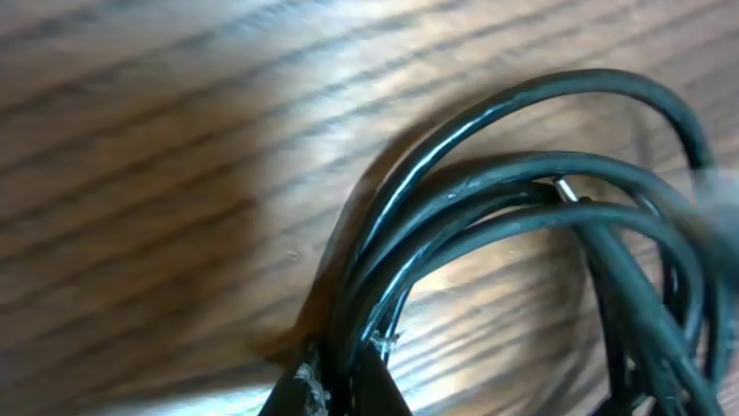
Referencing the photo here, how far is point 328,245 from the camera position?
0.302ft

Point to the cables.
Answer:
(482,214)

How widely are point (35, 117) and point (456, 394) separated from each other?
10.9cm

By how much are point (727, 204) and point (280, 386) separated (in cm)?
13.7

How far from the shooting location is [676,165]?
0.13 metres

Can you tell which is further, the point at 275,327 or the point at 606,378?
the point at 606,378

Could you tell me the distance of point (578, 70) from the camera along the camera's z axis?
4.06 inches

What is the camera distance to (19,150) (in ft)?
0.22

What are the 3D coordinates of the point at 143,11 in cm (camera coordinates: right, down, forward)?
(-3.6, -3.2, 6.9)

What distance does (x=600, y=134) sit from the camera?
0.372ft

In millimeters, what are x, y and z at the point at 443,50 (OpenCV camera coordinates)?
(15, -32, 91)

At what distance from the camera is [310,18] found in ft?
0.26

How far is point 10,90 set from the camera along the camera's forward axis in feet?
0.21

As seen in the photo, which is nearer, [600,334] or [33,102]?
[33,102]

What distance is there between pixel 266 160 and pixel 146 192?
2.2 cm

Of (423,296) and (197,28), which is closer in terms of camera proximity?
(197,28)

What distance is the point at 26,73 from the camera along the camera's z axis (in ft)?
0.21

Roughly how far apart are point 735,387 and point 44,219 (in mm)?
221
